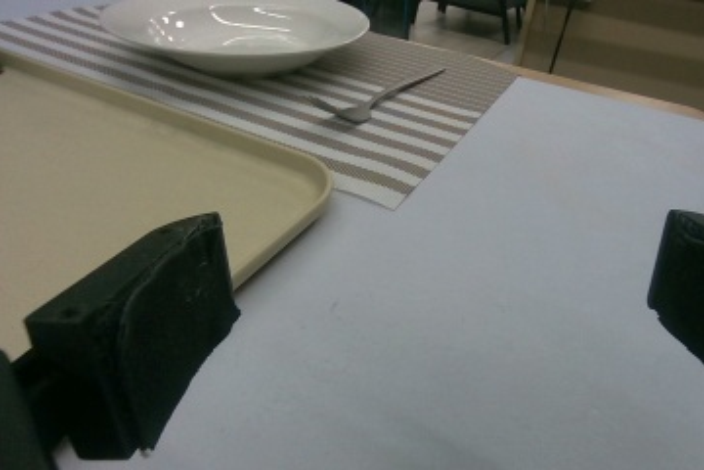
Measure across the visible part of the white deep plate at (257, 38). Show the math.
Real size ≈ 16.8 cm
Edge pixels: (122, 38), (356, 38)
Apparent size = 356 − 122 = 234 px
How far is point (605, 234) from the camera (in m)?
0.225
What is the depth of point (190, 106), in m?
0.297
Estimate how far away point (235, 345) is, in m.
0.155
